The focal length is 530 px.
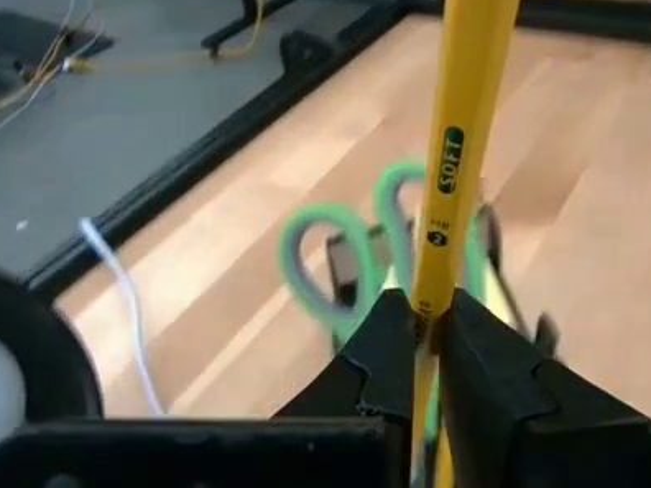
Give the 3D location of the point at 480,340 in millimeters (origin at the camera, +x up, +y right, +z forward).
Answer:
(-15, 24, 80)

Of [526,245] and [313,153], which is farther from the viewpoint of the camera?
[313,153]

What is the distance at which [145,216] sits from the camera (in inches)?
18.00

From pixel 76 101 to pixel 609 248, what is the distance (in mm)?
2835

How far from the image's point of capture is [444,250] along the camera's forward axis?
8.2cm

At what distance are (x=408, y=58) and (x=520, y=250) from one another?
32.0 cm

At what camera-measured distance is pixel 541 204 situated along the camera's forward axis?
1.285 ft

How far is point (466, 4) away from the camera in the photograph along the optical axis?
0.191 ft

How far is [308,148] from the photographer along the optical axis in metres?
0.50

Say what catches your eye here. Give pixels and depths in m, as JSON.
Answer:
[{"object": "yellow pencil", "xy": [462, 124], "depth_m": 0.067}]

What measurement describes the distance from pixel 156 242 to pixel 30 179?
2098mm

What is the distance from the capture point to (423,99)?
527mm

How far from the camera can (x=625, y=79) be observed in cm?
49.3

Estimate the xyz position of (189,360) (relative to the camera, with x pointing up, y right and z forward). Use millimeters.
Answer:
(-74, -86, 350)

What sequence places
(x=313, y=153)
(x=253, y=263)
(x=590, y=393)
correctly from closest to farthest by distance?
(x=590, y=393)
(x=253, y=263)
(x=313, y=153)

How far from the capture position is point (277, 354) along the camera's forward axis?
1.121 ft

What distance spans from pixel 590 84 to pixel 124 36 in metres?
3.25

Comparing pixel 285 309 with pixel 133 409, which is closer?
pixel 133 409
